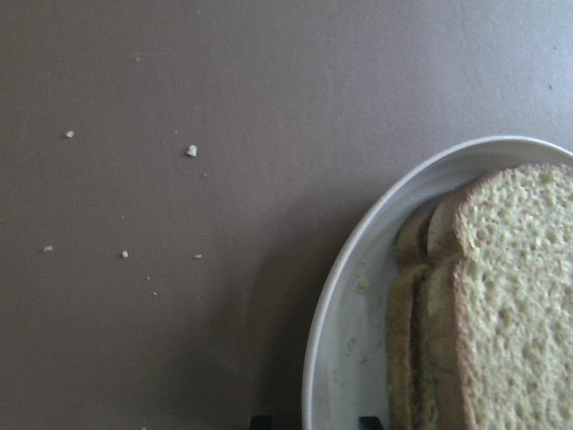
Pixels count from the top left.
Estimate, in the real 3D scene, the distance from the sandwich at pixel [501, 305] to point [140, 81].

5.9 in

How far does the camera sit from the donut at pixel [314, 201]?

donut not visible

